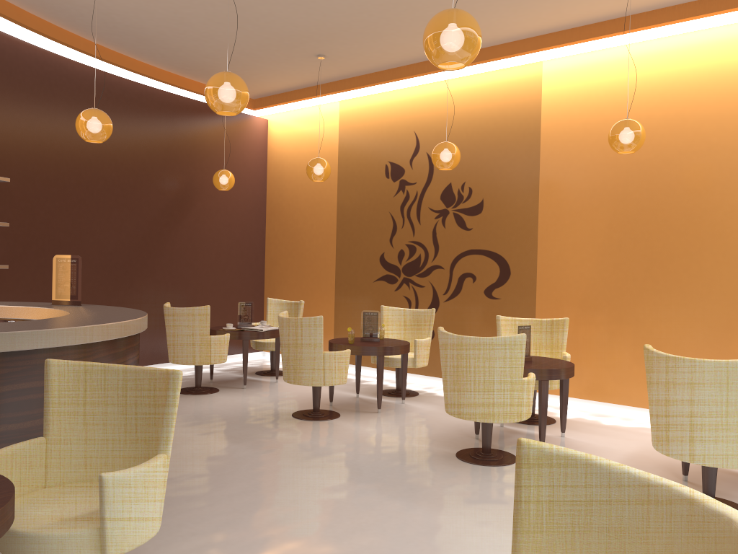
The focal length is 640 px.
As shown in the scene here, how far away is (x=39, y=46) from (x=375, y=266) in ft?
15.8

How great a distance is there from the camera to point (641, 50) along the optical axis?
6599 millimetres

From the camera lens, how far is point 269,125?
10161 millimetres

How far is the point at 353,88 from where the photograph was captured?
27.9 feet

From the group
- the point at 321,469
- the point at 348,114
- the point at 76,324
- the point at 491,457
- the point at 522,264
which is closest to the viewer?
the point at 76,324

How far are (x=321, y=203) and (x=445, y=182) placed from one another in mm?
2139

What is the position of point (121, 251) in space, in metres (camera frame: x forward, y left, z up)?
(8.12, 3.15, 0.33)

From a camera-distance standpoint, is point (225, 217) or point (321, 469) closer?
point (321, 469)

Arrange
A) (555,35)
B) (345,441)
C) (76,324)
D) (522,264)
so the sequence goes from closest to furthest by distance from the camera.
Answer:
(76,324), (345,441), (555,35), (522,264)

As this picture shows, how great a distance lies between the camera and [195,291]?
30.1 feet

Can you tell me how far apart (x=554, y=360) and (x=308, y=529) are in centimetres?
306

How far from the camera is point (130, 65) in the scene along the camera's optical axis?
7.89m

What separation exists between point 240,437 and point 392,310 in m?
2.96

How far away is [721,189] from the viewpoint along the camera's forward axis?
20.1ft

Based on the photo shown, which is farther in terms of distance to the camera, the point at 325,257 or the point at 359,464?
the point at 325,257

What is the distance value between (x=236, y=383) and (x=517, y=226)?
3.91 metres

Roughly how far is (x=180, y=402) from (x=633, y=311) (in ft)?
15.9

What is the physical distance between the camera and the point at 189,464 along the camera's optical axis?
4.67m

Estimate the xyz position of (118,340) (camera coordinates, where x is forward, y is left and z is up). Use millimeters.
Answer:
(3998, 1566, -399)

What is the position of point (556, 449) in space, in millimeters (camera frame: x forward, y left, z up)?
(1676, -492, -453)

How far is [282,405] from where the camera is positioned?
266 inches

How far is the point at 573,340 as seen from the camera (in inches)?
277

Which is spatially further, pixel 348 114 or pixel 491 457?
pixel 348 114
